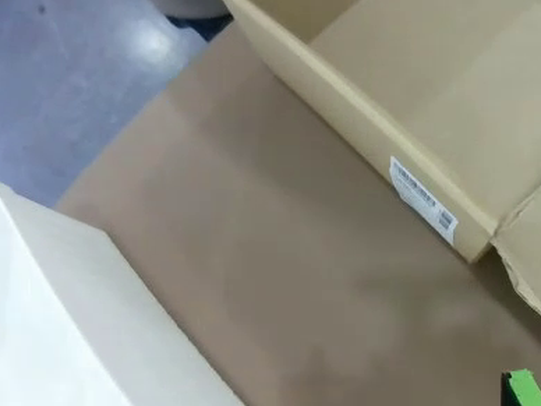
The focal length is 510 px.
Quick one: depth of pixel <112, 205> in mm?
417mm
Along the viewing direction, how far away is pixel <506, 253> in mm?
206mm
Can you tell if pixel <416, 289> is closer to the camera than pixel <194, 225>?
yep
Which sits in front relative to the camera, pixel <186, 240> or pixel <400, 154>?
pixel <400, 154>
